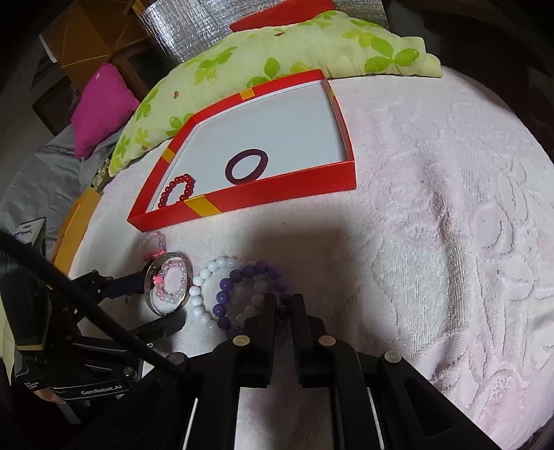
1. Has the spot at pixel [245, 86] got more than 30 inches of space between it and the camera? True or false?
False.
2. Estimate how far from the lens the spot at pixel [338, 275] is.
Approximately 0.132 meters.
